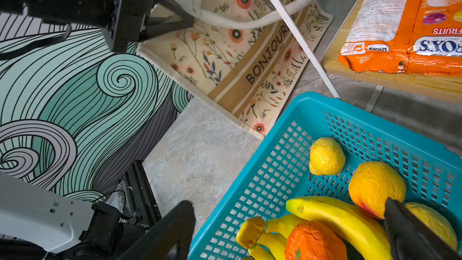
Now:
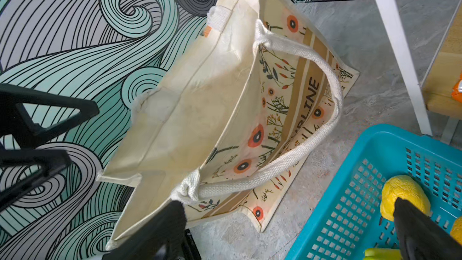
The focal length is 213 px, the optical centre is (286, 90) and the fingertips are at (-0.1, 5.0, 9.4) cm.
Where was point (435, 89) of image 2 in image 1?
[331, 56]
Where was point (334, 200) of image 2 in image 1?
[265, 153]
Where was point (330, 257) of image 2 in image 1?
[263, 202]
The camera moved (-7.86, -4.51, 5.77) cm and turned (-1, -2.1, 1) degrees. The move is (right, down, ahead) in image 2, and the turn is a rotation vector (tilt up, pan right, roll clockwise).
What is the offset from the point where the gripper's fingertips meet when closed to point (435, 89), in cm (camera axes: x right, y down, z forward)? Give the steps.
Same point in image 1: (331, 56)
Lens distortion: small
Corrected for the turn = (331, 56) rotated by (1, 2.1, -1) degrees = (339, 51)
Parallax in x = 339 − 435 = -96 px
Pixels from centre = 339 − 286 = 53 px
Depth = (focal length × move right − pixels from centre × move ahead) / parallax = (213 × (-7.86) − 53 × 5.77) / (-96) = (-1674.18 − 305.81) / (-96) = -1979.99 / (-96) = 20.6 cm
Right of the camera = (x − centre x) × depth / focal length = (435 − 286) × 20.6 / 213 = 14.4 cm
Down from the camera = (y − centre y) × depth / focal length = (89 − 90) × 20.6 / 213 = -0.1 cm
From the fingertips = (right, down, depth) − fingertips = (14.4, -0.1, 20.6) − (-0.1, 5.0, 9.4) = (14.5, -5.1, 11.2) cm
Would the fingertips close on that exact spot? no
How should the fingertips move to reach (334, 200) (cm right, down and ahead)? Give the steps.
Same point in image 1: (265, 153)
Lens distortion: small
Corrected for the turn = (265, 153) rotated by (1, 2.1, -1) degrees = (274, 149)
Parallax in x = 274 − 334 = -60 px
Pixels from centre = 274 − 286 = -12 px
Depth = (focal length × move right − pixels from centre × move ahead) / parallax = (213 × (-7.86) − (-12) × 5.77) / (-60) = (-1674.18 − (-69.24)) / (-60) = -1604.94 / (-60) = 26.7 cm
Right of the camera ≈ 6.0 cm
Down from the camera ≈ 13.0 cm
From the fingertips = (right, down, depth) − fingertips = (6.0, 13.0, 26.7) − (-0.1, 5.0, 9.4) = (6.1, 8.0, 17.3) cm
Would the fingertips close on that exact spot? no
